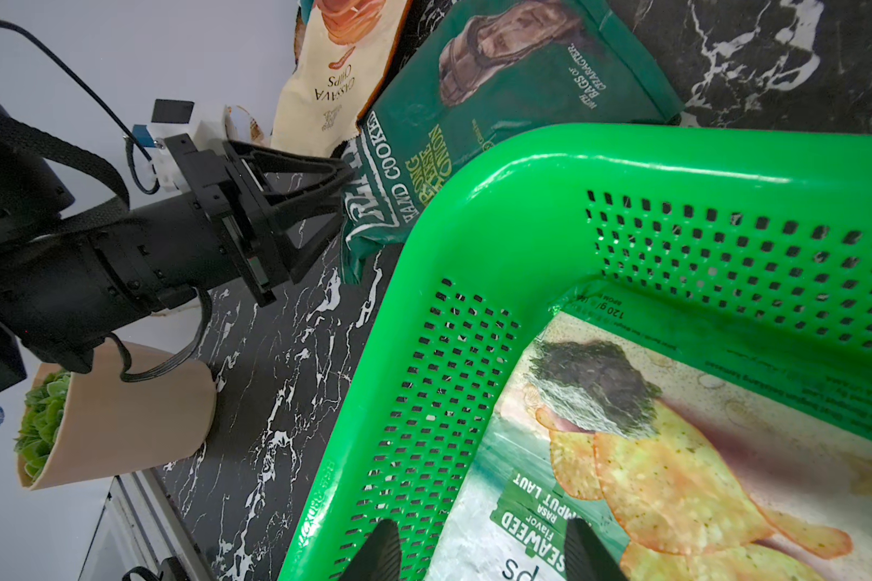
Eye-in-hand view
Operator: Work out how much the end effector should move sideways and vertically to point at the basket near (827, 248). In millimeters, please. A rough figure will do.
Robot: Move 107 mm to the right and 58 mm up to align with the basket near (827, 248).
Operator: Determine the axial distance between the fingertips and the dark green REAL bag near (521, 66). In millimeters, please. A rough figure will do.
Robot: 245 mm ahead.
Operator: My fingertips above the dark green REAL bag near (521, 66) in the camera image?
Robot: No.
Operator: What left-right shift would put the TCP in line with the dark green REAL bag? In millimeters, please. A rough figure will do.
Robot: It's 25 mm to the right.
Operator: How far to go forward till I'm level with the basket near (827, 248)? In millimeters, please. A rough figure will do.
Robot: 51 mm ahead.
